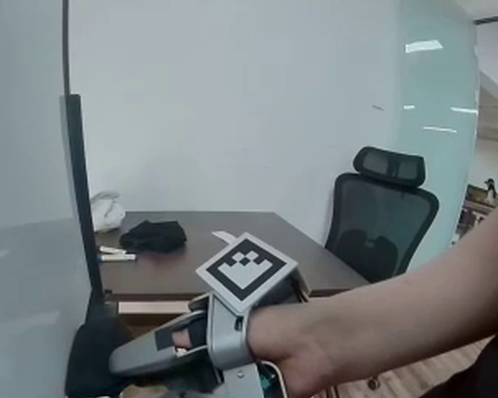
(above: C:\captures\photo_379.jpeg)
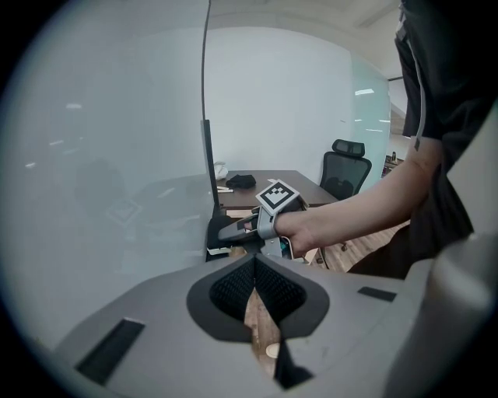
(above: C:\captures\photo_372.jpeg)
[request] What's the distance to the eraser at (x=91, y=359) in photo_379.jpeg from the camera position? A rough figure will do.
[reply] 177 millimetres.
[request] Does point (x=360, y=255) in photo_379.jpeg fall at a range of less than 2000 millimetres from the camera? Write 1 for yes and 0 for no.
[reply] 1
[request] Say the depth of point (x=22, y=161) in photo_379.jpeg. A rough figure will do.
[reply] 151 millimetres.
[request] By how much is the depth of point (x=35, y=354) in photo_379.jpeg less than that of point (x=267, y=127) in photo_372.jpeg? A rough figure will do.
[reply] 1015 millimetres.
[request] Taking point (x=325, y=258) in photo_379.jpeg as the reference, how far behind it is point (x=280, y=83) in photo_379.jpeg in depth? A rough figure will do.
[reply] 456 millimetres.
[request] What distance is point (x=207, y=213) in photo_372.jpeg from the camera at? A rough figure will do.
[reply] 320 millimetres.
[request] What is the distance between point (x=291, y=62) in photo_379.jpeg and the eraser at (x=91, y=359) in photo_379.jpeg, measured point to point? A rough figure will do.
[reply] 1482 millimetres.
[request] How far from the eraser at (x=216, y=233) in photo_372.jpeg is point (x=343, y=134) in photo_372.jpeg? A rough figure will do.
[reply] 1745 millimetres.
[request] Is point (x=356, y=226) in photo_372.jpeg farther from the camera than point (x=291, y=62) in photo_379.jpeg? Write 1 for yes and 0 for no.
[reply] 0
